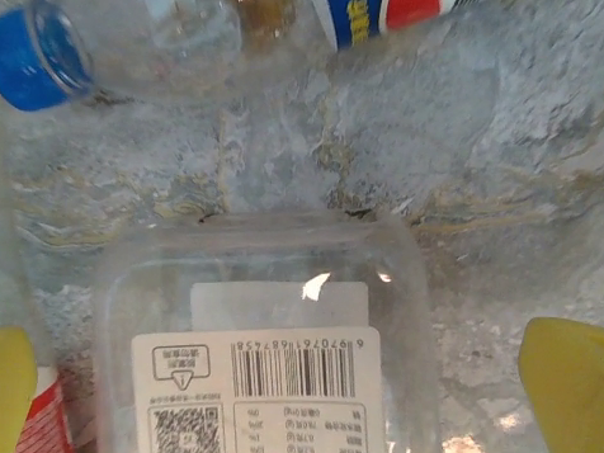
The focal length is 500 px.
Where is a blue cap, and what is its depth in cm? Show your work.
Pixel: (34, 59)
Edges: (11, 11), (56, 105)
Apparent span = sqrt((56 - 11)^2 + (105 - 11)^2) = 104 px
Actual span ≈ 2.8 cm
Depth = focal length * actual span / apparent span = 500 * 2.8 / 104 = 13.5 cm
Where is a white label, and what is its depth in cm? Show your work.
Pixel: (268, 395)
Edges: (137, 403), (381, 394)
Apparent span = sqrt((381 - 137)^2 + (403 - 394)^2) = 244 px
Actual span ≈ 5.9 cm
Depth = focal length * actual span / apparent span = 500 * 5.9 / 244 = 12.1 cm
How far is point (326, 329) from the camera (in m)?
0.117
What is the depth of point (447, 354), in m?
0.163
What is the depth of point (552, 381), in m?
0.084
